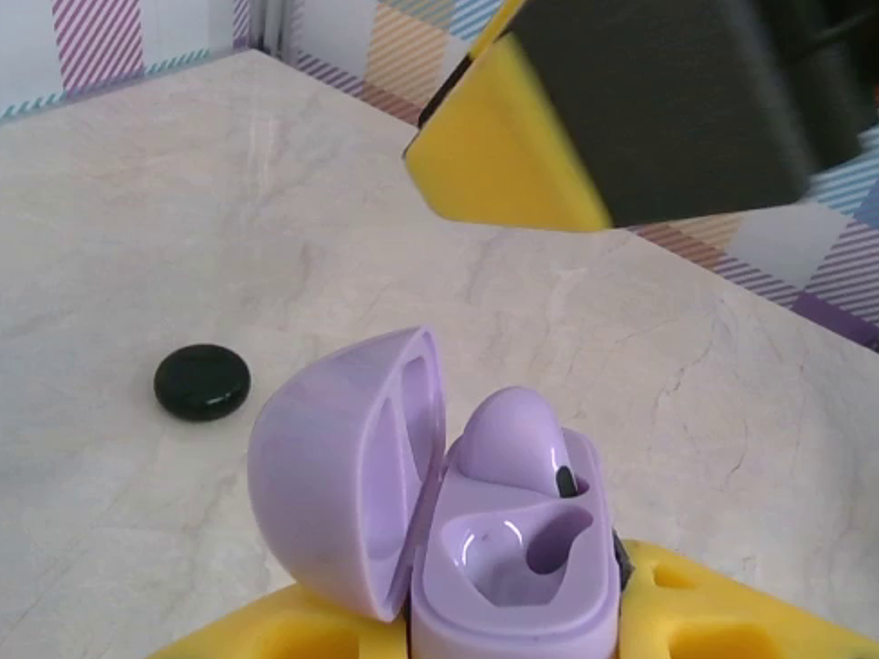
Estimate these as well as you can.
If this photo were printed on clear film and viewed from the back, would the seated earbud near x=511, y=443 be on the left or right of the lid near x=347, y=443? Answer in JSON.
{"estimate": "left"}
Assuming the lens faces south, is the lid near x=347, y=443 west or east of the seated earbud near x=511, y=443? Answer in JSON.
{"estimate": "east"}
